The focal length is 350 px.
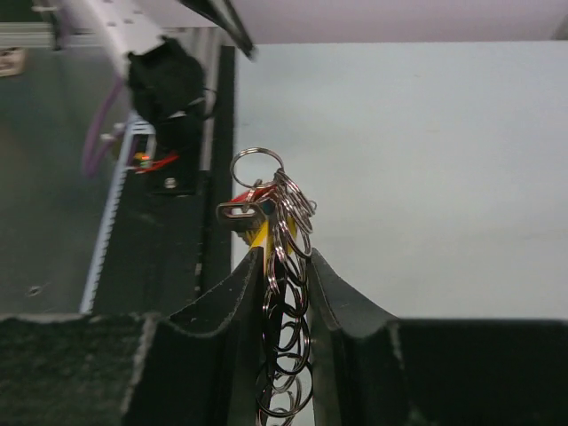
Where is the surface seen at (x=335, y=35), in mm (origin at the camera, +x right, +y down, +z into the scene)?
(97, -369, 711)

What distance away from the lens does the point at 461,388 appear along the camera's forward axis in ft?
0.100

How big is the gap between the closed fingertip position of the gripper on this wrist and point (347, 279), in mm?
278

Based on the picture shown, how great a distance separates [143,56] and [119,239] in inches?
8.55

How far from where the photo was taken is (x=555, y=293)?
40.8 cm

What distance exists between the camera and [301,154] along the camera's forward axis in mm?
515

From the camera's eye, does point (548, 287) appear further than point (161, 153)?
No

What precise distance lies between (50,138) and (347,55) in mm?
522

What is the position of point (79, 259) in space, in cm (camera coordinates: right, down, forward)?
(-25.0, 5.3, 41.3)

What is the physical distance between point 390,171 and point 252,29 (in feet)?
1.379

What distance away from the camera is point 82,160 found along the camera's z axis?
497mm

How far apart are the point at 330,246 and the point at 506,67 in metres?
0.521

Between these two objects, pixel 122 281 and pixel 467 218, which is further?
pixel 467 218

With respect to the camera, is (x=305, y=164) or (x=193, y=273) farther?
(x=305, y=164)

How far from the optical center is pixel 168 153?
495 millimetres

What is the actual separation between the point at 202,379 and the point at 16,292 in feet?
1.509

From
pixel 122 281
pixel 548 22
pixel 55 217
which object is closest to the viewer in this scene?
pixel 122 281

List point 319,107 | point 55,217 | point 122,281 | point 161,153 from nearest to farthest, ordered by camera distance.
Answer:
point 122,281 → point 55,217 → point 161,153 → point 319,107

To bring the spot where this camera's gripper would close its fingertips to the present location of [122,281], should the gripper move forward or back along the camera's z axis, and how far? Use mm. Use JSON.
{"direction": "forward", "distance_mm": 249}

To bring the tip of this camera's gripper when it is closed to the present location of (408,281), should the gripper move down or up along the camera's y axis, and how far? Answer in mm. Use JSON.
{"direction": "down", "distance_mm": 62}

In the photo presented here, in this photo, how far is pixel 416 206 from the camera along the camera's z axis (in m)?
0.470

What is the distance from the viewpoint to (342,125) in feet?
1.804

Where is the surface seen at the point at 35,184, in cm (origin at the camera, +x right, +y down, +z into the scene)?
(-34.7, -4.3, 47.2)

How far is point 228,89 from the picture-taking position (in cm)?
59.4

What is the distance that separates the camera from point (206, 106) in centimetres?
54.9

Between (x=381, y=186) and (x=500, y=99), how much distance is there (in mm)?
306

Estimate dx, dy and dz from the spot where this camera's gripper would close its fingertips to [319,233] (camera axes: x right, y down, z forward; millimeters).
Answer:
(42, 7, 295)
